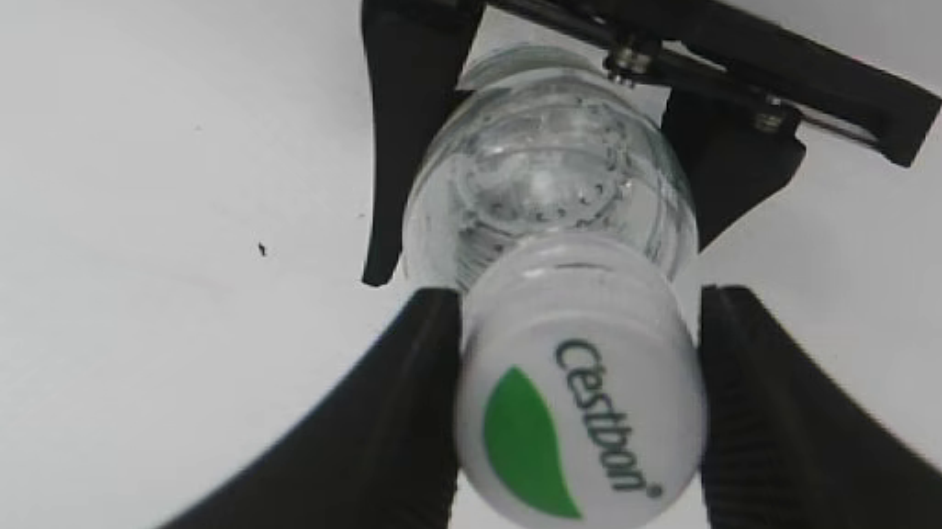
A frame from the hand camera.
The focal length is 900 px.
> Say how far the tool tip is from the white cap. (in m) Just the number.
0.015
